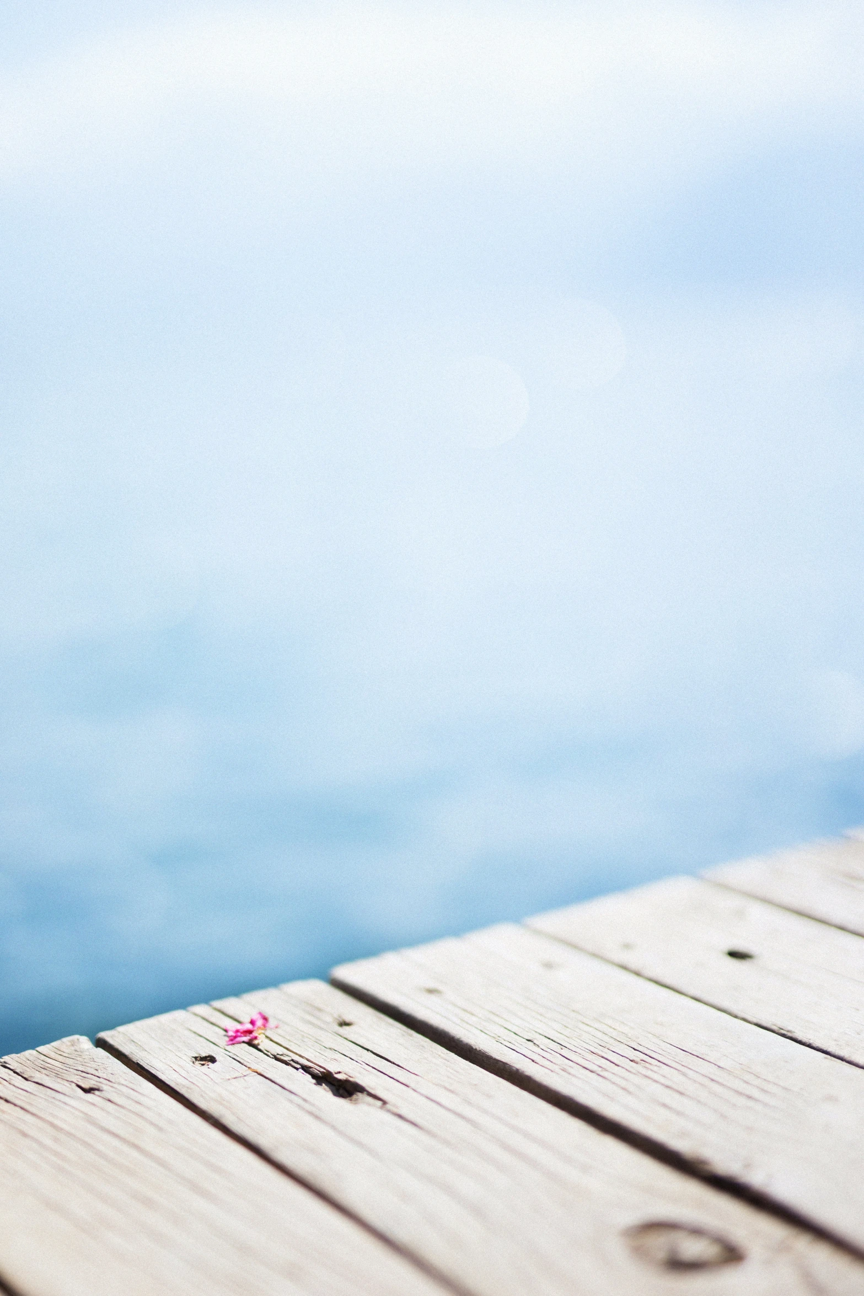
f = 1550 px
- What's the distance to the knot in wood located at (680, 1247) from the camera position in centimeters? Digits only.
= 52.6
